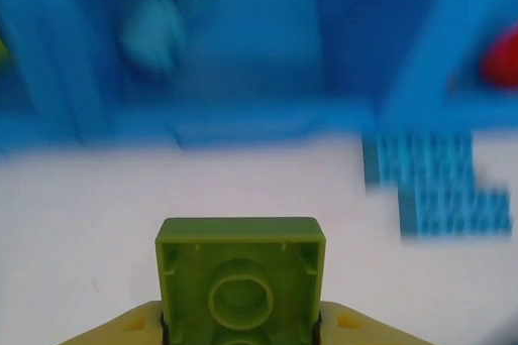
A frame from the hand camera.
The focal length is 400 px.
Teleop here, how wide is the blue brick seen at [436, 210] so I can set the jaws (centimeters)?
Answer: Approximately 3.0 cm.
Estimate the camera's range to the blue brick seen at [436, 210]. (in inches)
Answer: The camera is 9.4 in from the blue brick seen at [436, 210].
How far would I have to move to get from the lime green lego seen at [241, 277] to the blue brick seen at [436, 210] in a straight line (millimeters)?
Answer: About 200 mm apart.
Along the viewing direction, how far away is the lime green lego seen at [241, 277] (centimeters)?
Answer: 7.7 cm from the camera.
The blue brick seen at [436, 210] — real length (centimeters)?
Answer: Around 6.8 cm, longest side.
